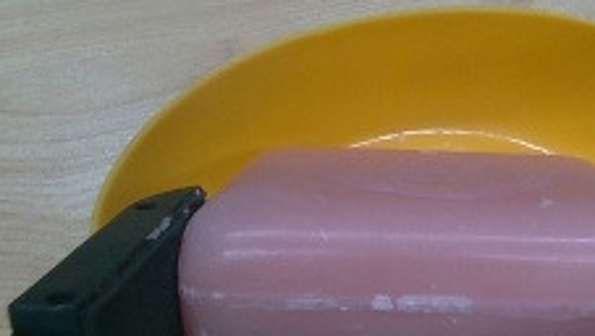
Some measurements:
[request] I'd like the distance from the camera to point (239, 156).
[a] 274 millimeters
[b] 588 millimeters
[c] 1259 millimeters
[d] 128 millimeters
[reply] d
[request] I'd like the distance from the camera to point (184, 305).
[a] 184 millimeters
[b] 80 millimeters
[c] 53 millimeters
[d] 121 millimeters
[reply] b
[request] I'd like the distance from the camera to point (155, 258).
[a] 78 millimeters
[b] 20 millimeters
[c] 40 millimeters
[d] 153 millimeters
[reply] a
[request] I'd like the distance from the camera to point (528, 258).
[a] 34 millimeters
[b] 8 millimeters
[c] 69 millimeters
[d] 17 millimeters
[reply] c
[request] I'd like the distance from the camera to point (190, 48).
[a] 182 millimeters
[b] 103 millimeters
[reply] a
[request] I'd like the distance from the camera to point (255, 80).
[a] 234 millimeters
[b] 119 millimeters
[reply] b
